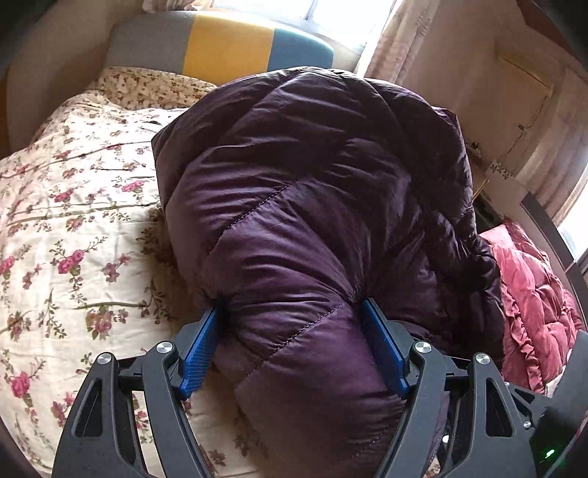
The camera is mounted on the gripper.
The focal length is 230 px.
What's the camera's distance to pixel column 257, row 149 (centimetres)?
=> In camera coordinates, pixel column 257, row 149 has a depth of 12.1 centimetres.
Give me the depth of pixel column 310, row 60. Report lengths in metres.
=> Seen from the camera, pixel column 310, row 60 lies at a depth of 0.877 metres.
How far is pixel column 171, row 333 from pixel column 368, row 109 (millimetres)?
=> Pixel column 171, row 333 and pixel column 368, row 109 are 208 millimetres apart.
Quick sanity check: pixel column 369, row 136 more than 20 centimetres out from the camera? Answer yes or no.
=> No.
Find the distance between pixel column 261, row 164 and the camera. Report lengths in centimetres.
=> From where the picture was taken, pixel column 261, row 164 is about 12.1 centimetres away.
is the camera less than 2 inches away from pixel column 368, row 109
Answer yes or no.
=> No.
